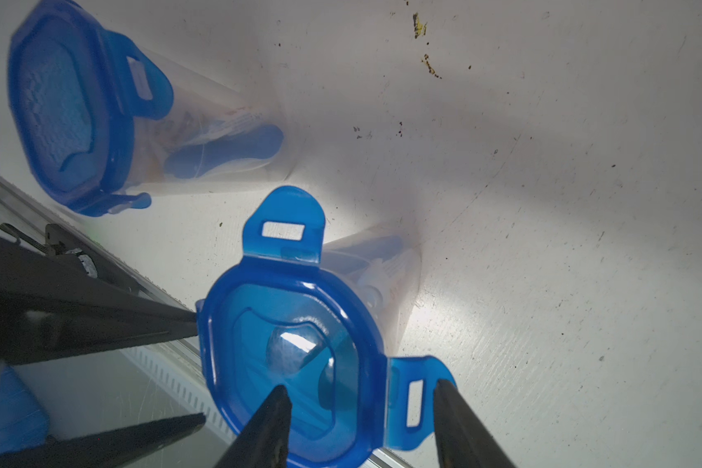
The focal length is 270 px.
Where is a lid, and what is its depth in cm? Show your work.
Position in the image: (78, 93)
Endpoints: (62, 203), (101, 26)
Size in the image = sqrt((101 - 62)^2 + (203 - 26)^2) = 181 px
Physical size ≈ 8.1 cm
Depth = focal length * physical size / size in the image = 270 * 8.1 / 181 = 12.1 cm
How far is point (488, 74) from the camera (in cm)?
18.7
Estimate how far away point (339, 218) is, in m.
0.243
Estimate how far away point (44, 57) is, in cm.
12.6
